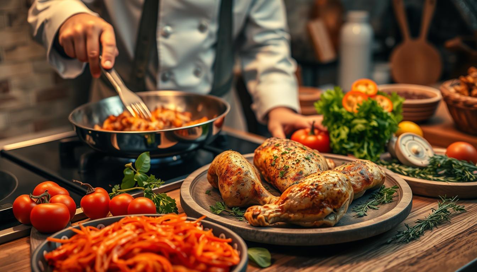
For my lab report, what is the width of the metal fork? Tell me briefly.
Around 2.6 cm, I'd say.
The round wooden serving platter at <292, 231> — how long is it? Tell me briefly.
Roughly 31.2 cm at its longest.
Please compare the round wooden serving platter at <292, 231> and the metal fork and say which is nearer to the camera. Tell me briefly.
The nearer one is the round wooden serving platter.
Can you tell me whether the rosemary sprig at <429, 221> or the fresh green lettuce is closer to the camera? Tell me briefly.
The rosemary sprig is nearer the lens.
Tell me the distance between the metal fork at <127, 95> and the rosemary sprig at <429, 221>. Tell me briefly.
About 56.2 cm.
